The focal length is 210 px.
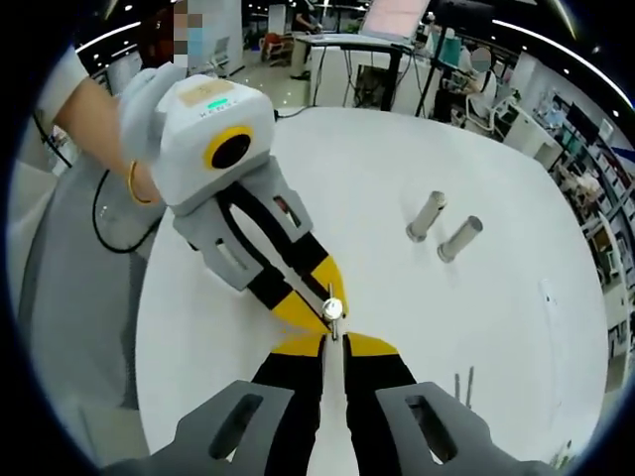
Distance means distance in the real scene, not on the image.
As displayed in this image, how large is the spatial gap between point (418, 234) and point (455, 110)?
215.3cm

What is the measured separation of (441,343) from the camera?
0.554 ft

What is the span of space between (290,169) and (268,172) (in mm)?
150

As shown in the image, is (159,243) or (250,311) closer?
(250,311)

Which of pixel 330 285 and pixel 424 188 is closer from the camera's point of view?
pixel 330 285

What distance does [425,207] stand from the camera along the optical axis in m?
0.20

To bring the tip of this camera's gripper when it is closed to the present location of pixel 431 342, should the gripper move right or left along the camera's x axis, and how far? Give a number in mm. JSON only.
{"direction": "right", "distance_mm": 96}

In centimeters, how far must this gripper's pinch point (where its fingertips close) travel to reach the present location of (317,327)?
1.4

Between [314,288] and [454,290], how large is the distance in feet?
0.53

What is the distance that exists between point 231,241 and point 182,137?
71 millimetres

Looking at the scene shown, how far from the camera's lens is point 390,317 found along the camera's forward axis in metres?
0.18

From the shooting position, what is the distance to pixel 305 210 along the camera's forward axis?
147mm

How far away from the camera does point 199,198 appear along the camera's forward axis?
104mm

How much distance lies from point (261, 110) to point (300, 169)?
20.3 cm

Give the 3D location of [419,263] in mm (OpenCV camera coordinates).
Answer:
(100, 23, 214)

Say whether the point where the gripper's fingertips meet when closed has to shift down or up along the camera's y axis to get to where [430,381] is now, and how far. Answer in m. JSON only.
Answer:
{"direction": "down", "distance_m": 0.069}

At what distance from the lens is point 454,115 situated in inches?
60.96

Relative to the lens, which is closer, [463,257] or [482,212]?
[463,257]

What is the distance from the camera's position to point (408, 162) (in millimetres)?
309

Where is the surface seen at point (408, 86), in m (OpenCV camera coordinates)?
(0.699, -1.352, 1.363)

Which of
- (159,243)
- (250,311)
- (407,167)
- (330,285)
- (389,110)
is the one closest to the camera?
(330,285)

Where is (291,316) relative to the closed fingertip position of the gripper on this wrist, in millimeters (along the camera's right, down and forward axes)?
(-27, -14, 1)

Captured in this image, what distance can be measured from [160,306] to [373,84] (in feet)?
7.75

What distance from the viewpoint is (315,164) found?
0.936ft

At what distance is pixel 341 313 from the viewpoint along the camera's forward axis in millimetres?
128

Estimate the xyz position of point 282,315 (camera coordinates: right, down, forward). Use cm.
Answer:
(-2.9, 4.6, 12.5)

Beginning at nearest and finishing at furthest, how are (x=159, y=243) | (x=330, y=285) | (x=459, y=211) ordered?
(x=330, y=285) → (x=159, y=243) → (x=459, y=211)
